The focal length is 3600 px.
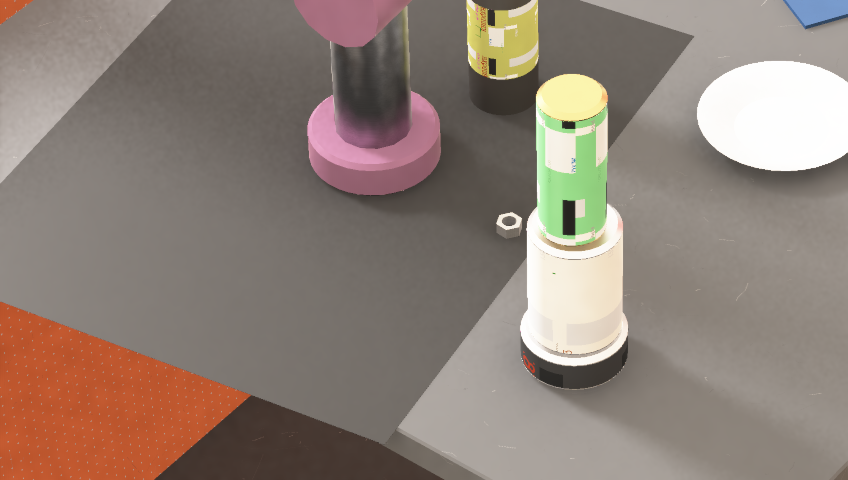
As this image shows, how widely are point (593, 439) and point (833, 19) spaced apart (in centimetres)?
55.5

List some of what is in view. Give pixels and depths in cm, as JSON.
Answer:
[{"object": "can", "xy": [572, 159], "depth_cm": 268.1}, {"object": "nut", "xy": [506, 229], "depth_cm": 296.3}]

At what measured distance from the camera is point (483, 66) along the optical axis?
3.055 m

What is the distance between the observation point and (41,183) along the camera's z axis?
3038mm

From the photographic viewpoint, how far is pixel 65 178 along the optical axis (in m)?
3.042

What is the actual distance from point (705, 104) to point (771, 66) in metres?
0.077

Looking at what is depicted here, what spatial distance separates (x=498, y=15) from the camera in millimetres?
3011

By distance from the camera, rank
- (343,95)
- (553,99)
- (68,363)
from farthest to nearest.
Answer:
(68,363)
(343,95)
(553,99)

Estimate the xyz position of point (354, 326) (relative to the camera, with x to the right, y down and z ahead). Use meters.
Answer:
(-0.056, 0.070, 2.898)

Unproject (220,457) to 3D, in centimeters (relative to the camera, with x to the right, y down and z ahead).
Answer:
(-23.0, 24.6, 407.5)

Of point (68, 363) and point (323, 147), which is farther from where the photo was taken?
point (68, 363)

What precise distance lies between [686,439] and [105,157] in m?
0.588

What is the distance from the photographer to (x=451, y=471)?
2.796 m

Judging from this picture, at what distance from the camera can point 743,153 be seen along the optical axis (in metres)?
3.022

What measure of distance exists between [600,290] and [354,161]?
313 millimetres

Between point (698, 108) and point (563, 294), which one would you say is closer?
point (563, 294)

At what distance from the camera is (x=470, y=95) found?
309.9cm

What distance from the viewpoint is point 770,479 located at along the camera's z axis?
9.055 feet
